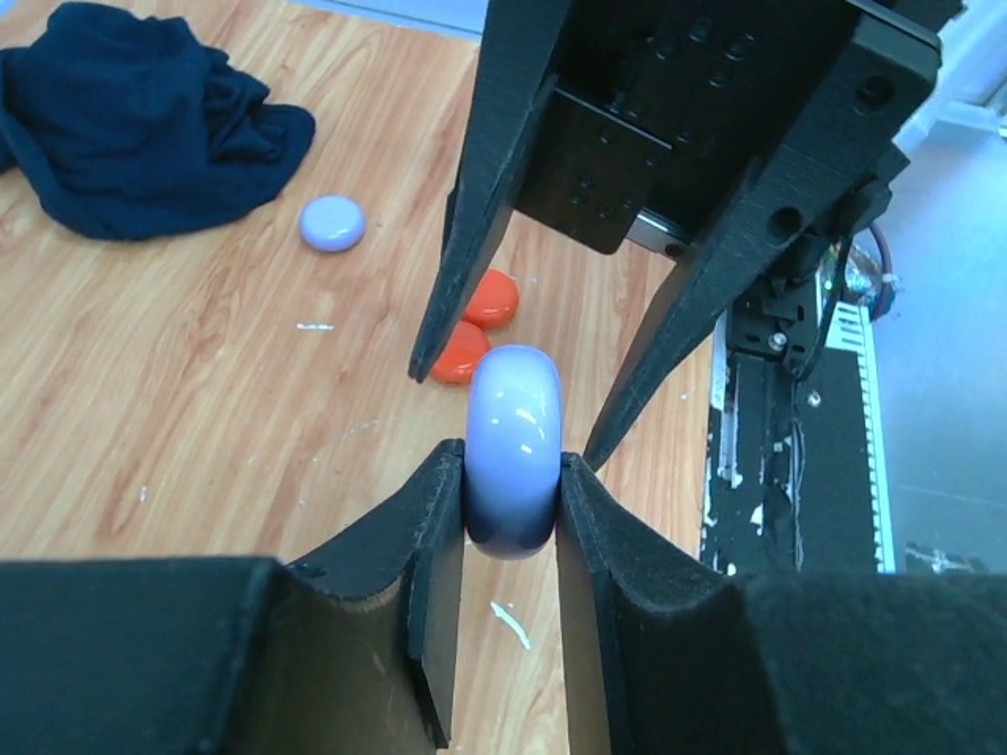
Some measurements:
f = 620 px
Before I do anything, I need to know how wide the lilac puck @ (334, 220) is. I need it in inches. Around 1.9 in
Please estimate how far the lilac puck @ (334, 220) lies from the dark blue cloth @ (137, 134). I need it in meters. Around 0.146 m
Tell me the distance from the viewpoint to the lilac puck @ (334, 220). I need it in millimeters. Around 475 mm
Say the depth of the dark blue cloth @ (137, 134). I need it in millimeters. Around 435 mm
